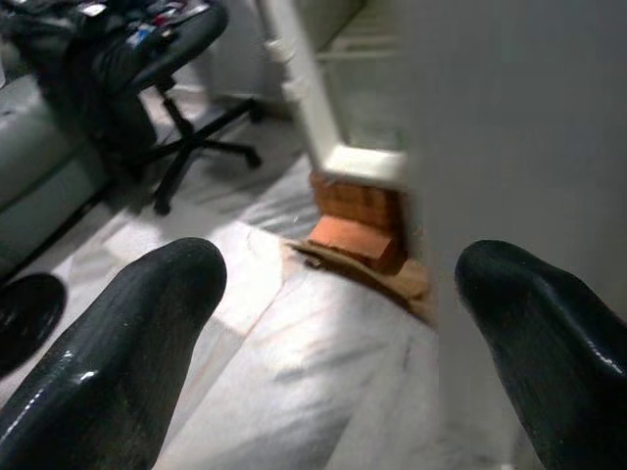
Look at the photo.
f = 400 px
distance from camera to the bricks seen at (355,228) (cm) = 97.7
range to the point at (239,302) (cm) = 101.7
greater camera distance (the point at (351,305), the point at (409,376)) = point at (351,305)
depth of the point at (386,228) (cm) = 94.9
